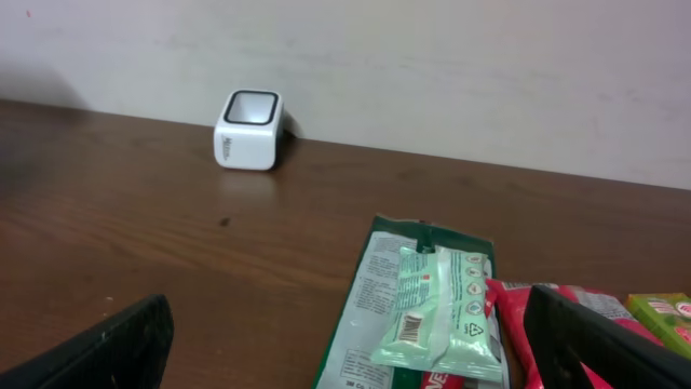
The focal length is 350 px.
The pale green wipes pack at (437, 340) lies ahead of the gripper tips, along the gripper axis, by 10.8 centimetres.
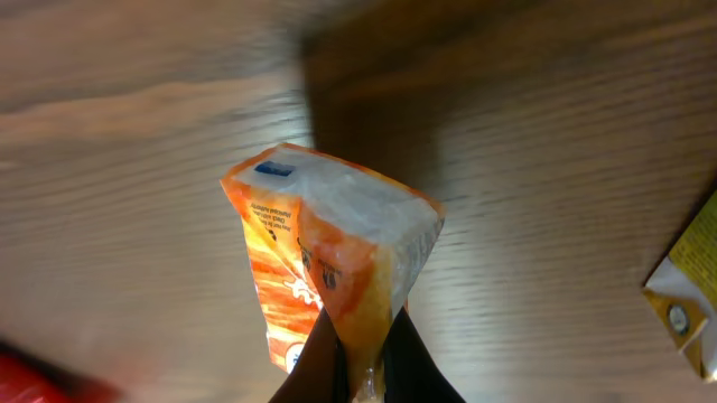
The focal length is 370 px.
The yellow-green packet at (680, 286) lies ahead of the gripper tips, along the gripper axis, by 3.1 centimetres.
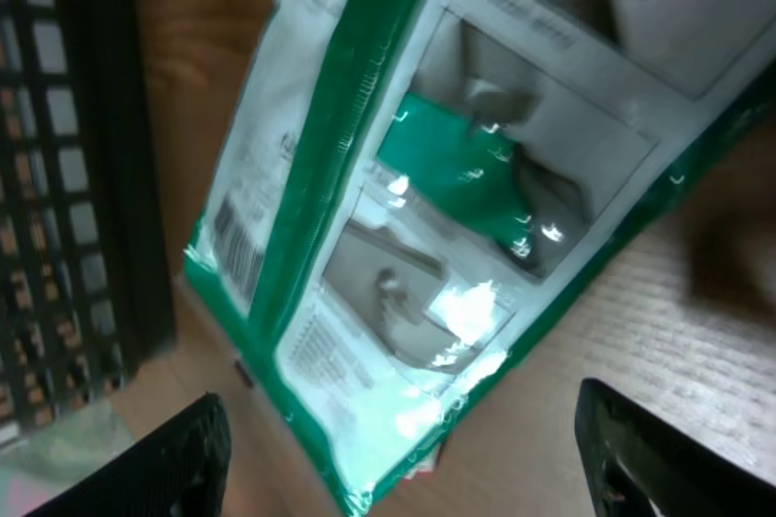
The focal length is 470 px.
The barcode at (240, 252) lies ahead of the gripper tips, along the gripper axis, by 8.2 centimetres.
